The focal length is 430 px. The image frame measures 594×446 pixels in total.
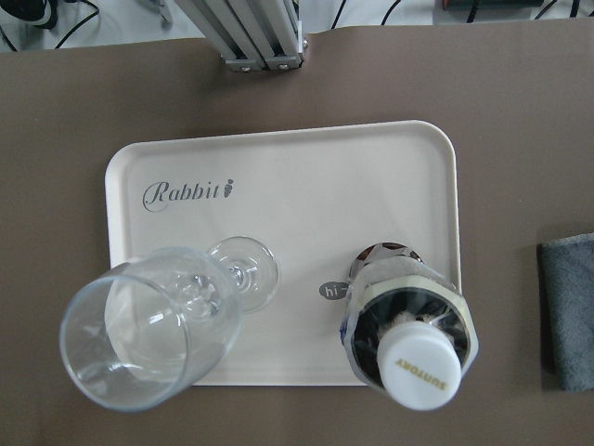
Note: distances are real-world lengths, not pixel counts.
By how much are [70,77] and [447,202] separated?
36.3cm

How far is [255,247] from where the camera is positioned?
38.4 centimetres

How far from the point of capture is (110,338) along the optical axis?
20.2cm

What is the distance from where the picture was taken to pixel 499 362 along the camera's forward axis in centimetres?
36.2

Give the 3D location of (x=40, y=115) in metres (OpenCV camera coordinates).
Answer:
(-0.246, -0.101, 0.408)

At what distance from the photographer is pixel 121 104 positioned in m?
0.398

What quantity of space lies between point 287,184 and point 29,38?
1.257 feet

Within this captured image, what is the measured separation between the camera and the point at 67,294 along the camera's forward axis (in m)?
0.411

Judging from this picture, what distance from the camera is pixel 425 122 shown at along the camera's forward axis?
364mm

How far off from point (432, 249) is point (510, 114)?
0.128 metres

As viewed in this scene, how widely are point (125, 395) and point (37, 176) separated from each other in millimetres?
301

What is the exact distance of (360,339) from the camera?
0.196m

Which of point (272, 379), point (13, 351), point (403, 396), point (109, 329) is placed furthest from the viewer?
point (13, 351)

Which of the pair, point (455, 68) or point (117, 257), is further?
point (117, 257)

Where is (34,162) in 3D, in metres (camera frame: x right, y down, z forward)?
(-0.253, -0.057, 0.411)

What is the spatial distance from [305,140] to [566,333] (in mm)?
264

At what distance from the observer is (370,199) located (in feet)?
1.218

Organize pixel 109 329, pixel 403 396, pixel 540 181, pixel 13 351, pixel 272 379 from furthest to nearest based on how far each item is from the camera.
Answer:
pixel 13 351 > pixel 272 379 > pixel 540 181 > pixel 109 329 > pixel 403 396

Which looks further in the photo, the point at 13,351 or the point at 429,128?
the point at 13,351

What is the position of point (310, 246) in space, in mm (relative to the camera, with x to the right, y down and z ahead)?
(11, 22, 379)

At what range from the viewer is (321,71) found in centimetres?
37.4

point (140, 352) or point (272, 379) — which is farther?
point (272, 379)

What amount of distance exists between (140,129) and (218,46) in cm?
11.8
